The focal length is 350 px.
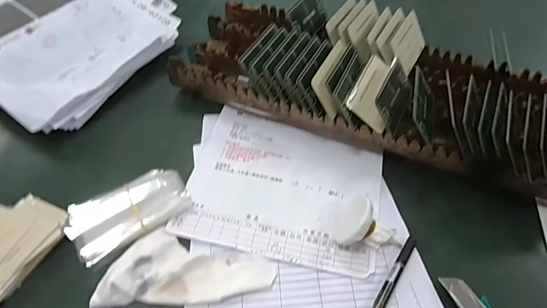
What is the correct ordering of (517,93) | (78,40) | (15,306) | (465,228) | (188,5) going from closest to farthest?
(15,306) < (465,228) < (517,93) < (78,40) < (188,5)

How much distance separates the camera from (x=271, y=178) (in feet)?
1.289

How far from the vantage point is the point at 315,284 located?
324 millimetres

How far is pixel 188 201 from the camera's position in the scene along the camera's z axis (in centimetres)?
37.5

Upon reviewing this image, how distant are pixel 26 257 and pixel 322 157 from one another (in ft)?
1.025

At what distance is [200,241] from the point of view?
348 mm

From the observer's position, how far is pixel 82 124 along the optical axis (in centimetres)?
43.9

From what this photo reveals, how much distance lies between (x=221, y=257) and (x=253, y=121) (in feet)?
0.597

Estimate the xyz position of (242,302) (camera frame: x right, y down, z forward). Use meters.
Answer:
(-0.028, 0.136, 0.317)

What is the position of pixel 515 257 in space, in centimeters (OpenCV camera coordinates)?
(24.0, 10.3, 33.2)

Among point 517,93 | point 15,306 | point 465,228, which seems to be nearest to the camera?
point 15,306

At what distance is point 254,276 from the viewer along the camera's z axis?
329 millimetres

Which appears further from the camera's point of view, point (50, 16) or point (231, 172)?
point (50, 16)

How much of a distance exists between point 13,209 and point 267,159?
261 millimetres

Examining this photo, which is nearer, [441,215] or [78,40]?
[441,215]

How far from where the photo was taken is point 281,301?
0.317m

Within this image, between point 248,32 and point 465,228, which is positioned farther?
point 248,32

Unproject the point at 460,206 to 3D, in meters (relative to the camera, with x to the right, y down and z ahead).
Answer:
(0.204, 0.057, 0.369)

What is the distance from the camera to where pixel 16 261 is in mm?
328

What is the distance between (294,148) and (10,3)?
0.420m

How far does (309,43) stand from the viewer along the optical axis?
0.407 m

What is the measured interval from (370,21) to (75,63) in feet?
1.243

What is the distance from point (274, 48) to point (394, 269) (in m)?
0.268
